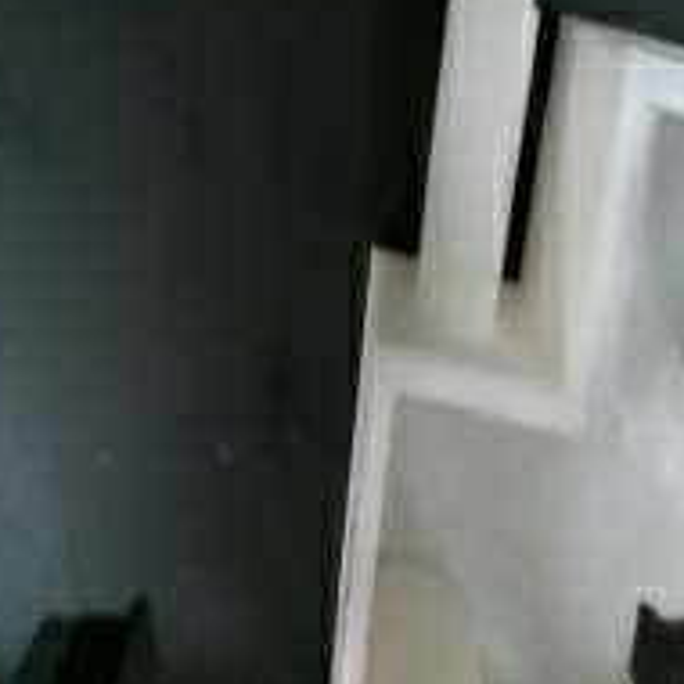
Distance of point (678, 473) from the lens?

12.6 cm

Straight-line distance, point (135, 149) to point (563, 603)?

11.2 cm

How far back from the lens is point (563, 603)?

13.4 cm

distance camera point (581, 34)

10.3 cm

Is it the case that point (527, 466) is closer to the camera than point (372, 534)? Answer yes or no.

No

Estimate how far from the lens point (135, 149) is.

11.7 cm

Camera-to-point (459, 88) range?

9.5 cm

